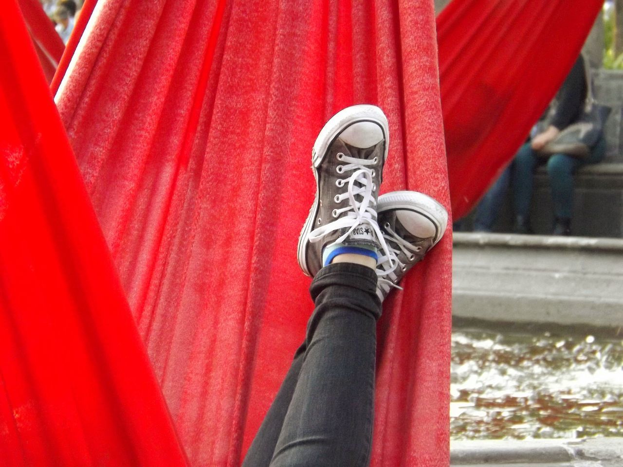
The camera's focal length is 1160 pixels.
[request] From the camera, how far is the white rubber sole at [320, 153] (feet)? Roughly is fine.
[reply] 5 feet
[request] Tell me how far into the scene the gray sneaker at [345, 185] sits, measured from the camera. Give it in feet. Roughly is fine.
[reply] 5 feet
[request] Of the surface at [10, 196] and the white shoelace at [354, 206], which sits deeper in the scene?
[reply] the white shoelace at [354, 206]
